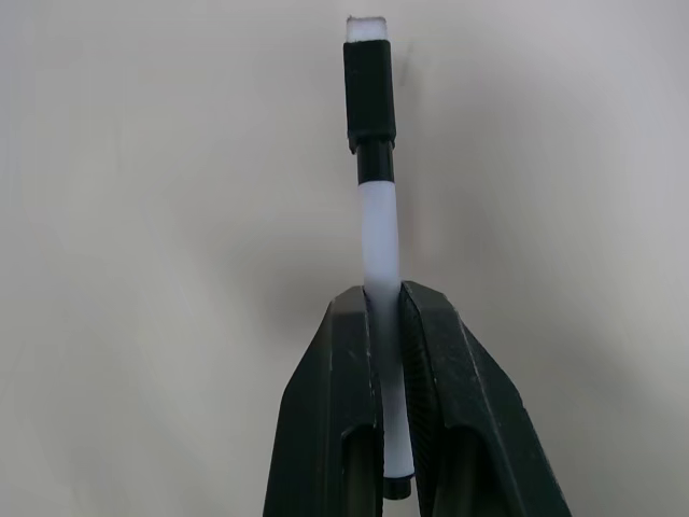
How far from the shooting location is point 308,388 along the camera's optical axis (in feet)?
0.211

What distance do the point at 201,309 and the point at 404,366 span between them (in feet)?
0.206

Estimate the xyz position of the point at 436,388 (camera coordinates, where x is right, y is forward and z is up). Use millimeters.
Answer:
(13, 62, -18)

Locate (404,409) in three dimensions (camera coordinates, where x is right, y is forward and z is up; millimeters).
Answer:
(12, 85, -30)

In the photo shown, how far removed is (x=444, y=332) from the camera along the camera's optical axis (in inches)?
2.80

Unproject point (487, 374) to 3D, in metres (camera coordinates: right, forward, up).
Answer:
(0.022, 0.065, -0.017)

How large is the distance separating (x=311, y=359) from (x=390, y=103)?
0.058 m

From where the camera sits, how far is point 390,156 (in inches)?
3.70

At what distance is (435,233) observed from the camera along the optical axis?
0.385 feet

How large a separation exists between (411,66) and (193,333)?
95mm

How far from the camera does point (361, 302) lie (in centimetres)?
8.3

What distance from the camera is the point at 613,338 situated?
11.6cm

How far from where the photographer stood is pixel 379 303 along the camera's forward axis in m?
0.089

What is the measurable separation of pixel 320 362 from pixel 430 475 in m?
0.024

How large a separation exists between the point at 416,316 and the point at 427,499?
29 millimetres

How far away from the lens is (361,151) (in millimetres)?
93

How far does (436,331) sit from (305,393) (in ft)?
0.078

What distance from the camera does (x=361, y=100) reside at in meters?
0.093
